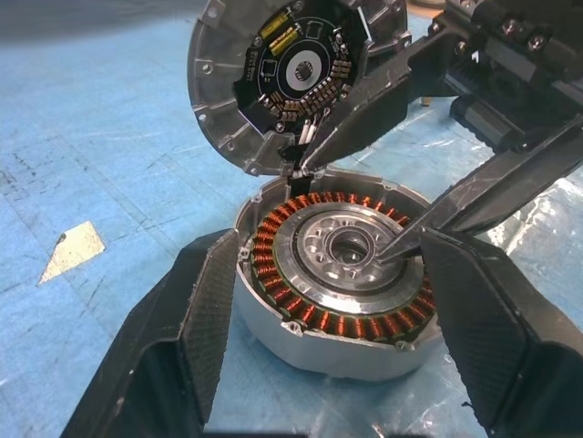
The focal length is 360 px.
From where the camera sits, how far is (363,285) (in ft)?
0.42

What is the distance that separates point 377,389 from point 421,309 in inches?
1.33

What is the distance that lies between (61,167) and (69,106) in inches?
3.26

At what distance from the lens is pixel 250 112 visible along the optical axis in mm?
138

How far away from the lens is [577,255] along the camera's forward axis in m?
0.18

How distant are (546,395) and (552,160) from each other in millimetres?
73

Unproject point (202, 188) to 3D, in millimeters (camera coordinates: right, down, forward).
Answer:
(-51, -18, 208)

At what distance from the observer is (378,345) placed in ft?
0.35

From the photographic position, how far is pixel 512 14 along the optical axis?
0.11 metres

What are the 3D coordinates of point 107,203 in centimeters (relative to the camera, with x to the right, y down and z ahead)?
(-10.0, -0.9, 19.4)

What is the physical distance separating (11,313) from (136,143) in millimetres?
130

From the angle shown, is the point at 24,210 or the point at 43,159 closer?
the point at 24,210

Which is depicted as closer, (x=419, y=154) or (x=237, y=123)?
(x=237, y=123)

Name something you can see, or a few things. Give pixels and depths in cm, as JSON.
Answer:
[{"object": "motor housing", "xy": [332, 274], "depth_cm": 13.0}]

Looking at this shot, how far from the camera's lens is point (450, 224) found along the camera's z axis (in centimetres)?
11.1

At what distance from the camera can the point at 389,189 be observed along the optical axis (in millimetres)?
165

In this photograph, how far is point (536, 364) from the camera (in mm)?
60

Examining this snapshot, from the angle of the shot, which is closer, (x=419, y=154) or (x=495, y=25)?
(x=495, y=25)
